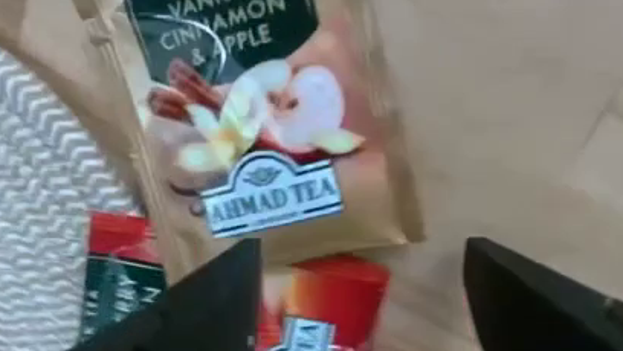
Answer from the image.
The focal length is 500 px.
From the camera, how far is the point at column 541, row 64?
10.1 centimetres.

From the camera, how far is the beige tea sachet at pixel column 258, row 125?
11.7 centimetres.

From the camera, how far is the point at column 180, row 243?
13.0 centimetres.

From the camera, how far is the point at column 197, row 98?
12.1 centimetres.

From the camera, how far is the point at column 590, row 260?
10.8 centimetres.

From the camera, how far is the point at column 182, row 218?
13.0 centimetres.

